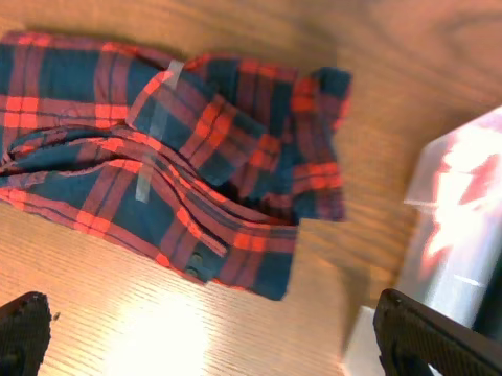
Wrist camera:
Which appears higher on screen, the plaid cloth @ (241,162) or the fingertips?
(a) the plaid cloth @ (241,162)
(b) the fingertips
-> a
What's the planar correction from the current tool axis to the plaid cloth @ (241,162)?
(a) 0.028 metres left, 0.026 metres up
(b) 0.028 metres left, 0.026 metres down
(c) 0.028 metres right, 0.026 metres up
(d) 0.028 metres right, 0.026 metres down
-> d
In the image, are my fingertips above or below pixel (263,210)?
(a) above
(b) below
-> b
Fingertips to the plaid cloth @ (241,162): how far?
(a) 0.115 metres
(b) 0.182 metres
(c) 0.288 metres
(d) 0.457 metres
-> b
